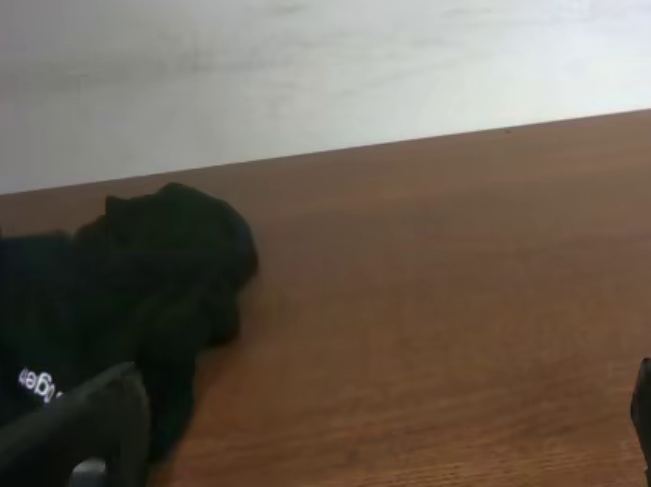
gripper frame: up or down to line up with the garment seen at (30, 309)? Down
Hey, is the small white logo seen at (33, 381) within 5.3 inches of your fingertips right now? No
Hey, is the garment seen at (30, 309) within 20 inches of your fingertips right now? Yes
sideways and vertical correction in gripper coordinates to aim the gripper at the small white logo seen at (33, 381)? Left by 7.4 inches, down by 4.8 inches
